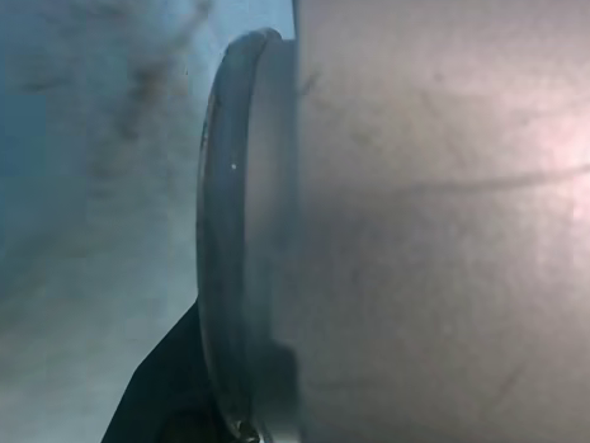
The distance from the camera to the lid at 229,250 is 0.06m.
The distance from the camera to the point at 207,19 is 0.15m.
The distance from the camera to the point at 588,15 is 0.05m.
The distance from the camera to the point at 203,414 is 0.07m.
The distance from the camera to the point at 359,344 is 0.05m.
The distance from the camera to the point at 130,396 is 0.07m.
